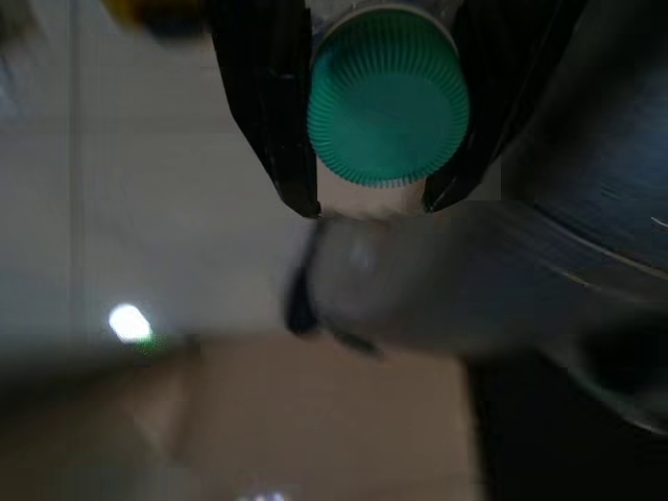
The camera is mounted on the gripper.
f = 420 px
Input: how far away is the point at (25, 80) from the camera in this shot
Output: 57.7 cm
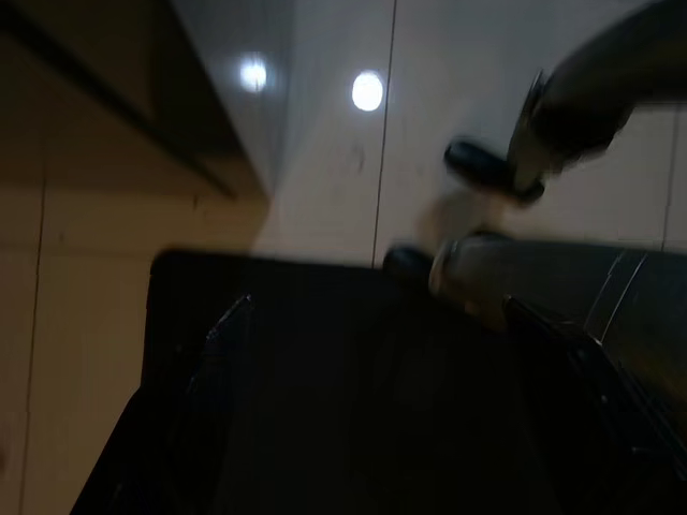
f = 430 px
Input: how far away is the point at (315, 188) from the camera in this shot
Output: 77.7 cm
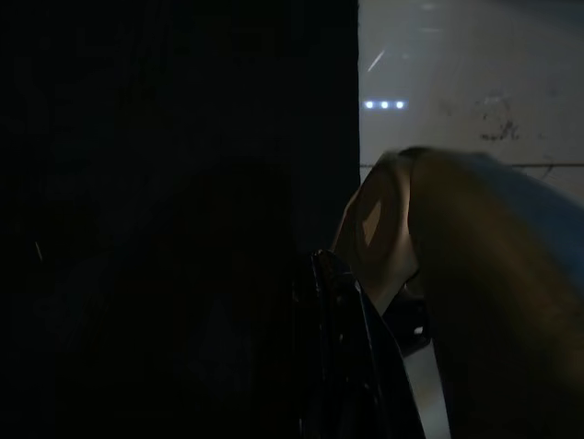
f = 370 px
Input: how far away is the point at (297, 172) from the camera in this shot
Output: 46.5 cm
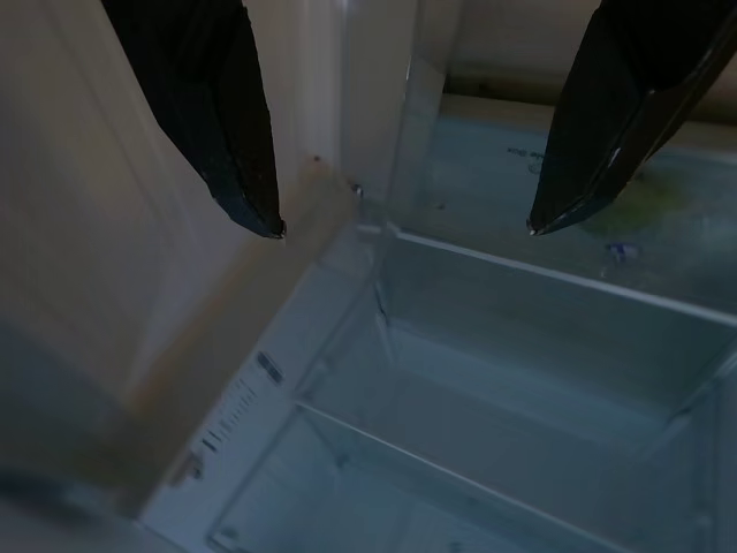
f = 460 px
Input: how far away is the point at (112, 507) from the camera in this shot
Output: 31.9 cm
